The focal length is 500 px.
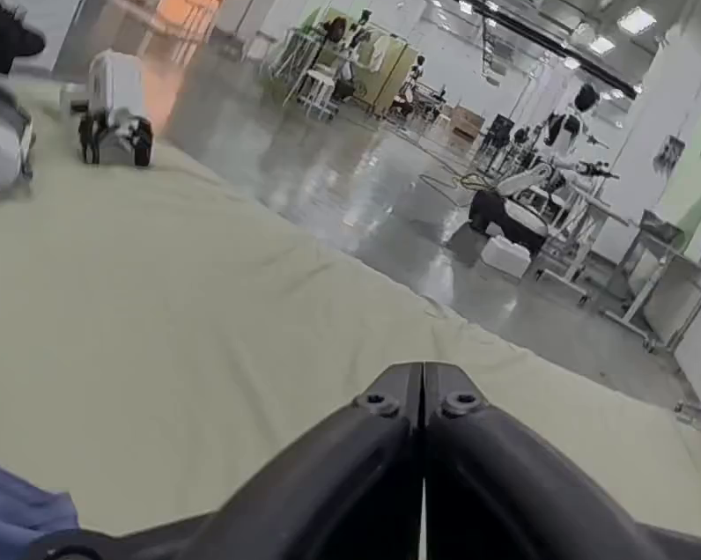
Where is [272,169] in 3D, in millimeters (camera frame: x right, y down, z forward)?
(-507, -689, 3127)

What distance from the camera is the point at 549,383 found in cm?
90.3

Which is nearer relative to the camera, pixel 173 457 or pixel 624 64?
pixel 173 457

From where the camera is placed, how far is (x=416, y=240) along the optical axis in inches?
126.51

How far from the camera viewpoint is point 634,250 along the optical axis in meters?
4.131

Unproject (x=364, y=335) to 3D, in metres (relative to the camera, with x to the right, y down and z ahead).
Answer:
(0.019, 0.086, 0.767)

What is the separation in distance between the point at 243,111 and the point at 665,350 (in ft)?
12.731

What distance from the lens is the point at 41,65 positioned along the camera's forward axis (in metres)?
2.147

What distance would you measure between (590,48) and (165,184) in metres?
7.158

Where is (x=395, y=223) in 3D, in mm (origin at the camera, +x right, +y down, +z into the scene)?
(307, -384, 3379)

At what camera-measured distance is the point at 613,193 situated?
17.132 feet

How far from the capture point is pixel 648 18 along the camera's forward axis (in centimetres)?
539.7

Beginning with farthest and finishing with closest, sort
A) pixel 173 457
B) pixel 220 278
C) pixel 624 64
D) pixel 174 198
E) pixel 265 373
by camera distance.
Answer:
pixel 624 64 > pixel 174 198 > pixel 220 278 > pixel 265 373 > pixel 173 457

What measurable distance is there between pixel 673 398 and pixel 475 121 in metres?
5.146

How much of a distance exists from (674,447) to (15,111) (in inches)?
50.01

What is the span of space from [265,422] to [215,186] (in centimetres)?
61.1

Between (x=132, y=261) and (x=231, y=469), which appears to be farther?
(x=132, y=261)

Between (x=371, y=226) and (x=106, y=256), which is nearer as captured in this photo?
(x=106, y=256)

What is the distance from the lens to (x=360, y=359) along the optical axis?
27.61 inches

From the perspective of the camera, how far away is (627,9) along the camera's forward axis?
564.4 cm

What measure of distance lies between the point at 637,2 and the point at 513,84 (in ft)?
7.399

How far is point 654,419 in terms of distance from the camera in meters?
0.932

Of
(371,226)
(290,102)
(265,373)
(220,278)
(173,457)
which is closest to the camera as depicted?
(173,457)
